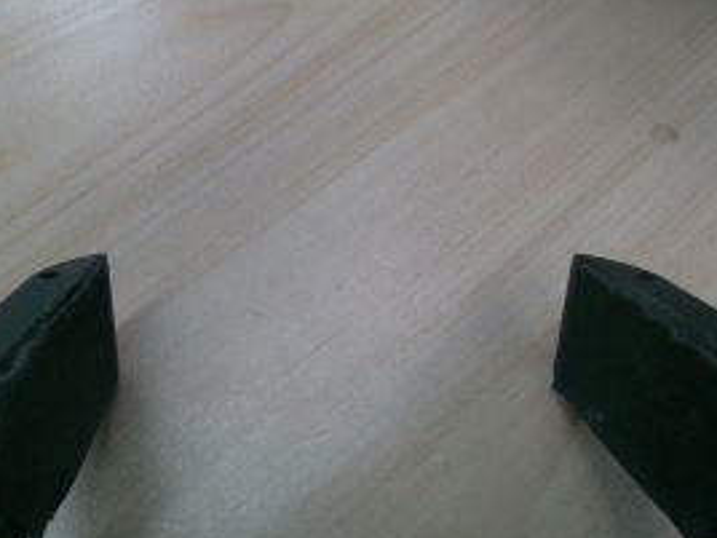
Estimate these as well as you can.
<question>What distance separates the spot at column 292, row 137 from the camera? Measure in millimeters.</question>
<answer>127 mm</answer>
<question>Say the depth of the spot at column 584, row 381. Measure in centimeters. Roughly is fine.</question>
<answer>9 cm</answer>
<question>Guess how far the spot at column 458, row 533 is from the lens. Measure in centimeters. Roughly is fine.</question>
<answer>9 cm</answer>
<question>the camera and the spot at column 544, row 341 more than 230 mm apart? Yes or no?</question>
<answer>no</answer>
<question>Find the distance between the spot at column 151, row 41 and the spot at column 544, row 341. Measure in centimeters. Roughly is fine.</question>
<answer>11 cm</answer>
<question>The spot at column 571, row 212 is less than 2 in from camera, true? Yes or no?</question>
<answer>no</answer>
